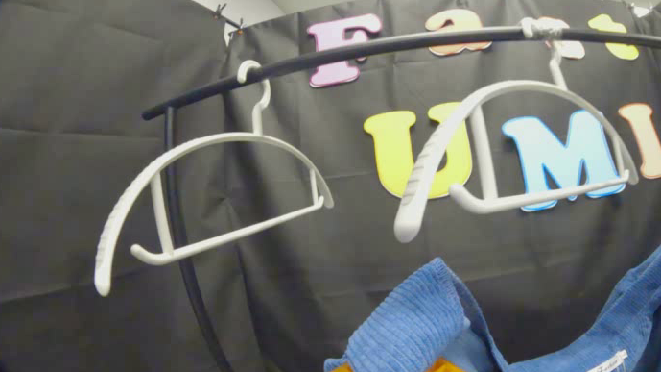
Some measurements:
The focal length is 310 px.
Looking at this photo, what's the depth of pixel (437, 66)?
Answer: About 87.2 centimeters.
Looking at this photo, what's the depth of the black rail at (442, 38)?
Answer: About 24.2 centimeters.
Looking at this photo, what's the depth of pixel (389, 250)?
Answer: About 81.8 centimeters.
